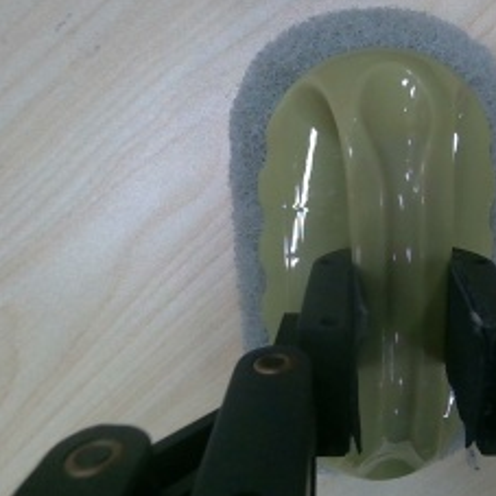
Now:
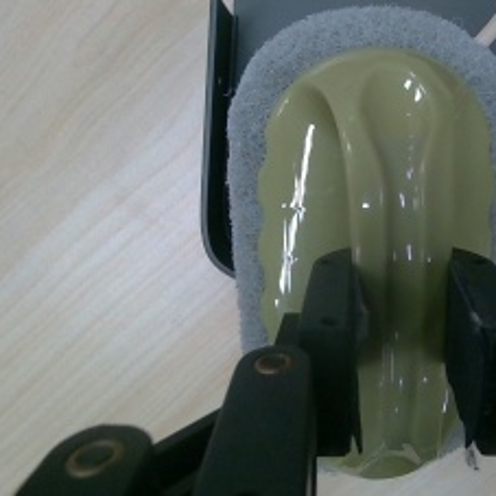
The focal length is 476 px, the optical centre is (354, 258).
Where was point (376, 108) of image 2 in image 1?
moved
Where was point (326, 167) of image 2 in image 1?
moved
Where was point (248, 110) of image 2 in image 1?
moved
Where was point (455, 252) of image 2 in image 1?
on the gripper
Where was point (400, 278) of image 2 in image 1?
moved
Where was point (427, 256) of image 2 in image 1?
moved
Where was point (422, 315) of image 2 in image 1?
moved
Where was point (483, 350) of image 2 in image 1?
on the gripper
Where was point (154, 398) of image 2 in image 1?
[27, 179]
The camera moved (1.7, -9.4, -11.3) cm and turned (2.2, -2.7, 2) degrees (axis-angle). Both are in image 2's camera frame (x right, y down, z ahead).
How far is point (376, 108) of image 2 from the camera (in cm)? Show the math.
Match in image 1: it moved, so can't triangulate
Depth by eye ≈ 9.5 cm
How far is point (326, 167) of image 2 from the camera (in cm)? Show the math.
Match in image 1: it moved, so can't triangulate
Depth by eye ≈ 10.0 cm
